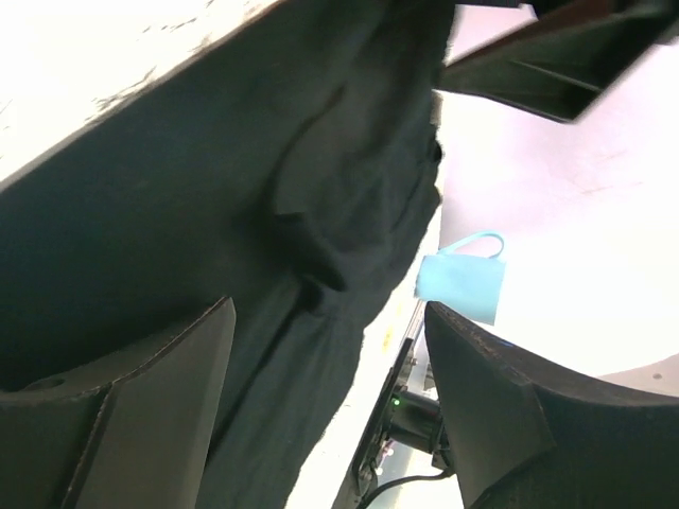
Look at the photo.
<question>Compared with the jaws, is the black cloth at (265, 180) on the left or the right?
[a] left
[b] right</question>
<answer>a</answer>
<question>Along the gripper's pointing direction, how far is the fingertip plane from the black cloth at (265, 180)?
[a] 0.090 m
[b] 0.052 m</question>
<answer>b</answer>
